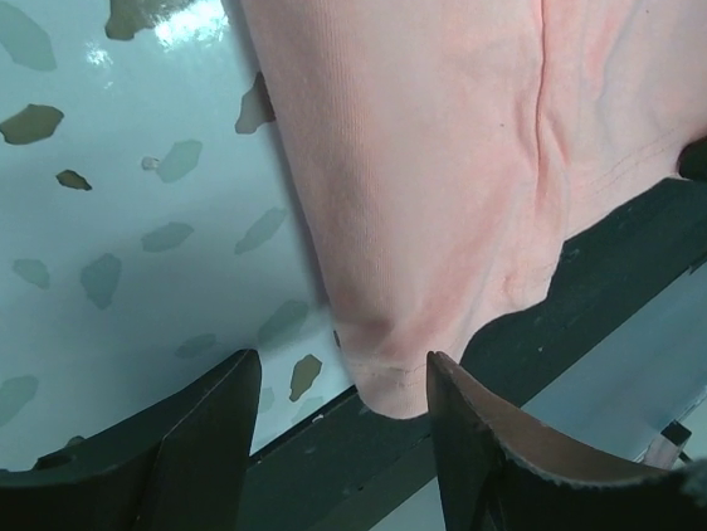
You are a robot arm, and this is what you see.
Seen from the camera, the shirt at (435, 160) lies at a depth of 13.7 cm.
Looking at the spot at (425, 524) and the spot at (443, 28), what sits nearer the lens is the spot at (443, 28).
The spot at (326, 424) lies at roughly 18.9 cm from the camera.
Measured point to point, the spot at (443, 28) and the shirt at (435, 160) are 3.3 cm apart.
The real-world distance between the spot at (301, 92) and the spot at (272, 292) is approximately 5.9 cm.
